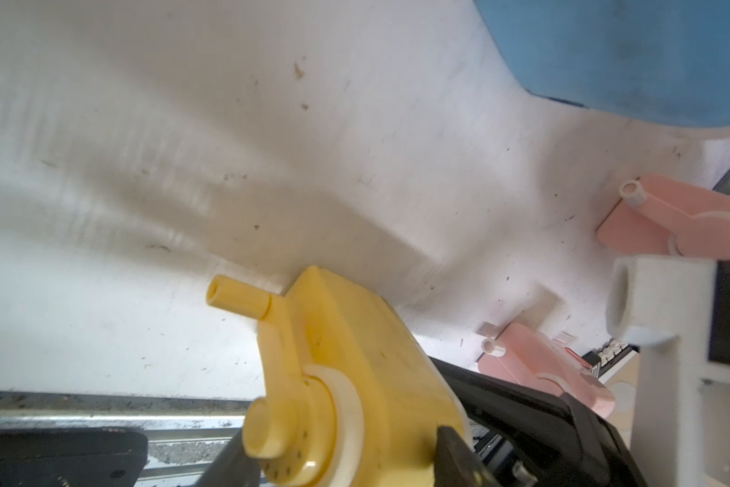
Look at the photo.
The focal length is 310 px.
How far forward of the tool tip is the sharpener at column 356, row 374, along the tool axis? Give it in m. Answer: 0.005
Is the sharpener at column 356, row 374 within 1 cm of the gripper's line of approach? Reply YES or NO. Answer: NO
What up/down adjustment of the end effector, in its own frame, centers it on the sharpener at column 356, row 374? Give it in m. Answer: up: 0.021
